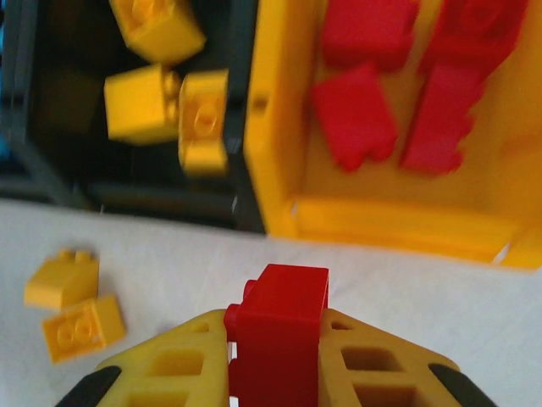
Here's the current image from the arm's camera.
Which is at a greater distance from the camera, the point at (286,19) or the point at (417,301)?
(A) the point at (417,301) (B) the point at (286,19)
A
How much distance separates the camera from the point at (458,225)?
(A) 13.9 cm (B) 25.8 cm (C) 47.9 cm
A
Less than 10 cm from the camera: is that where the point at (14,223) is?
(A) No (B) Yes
A
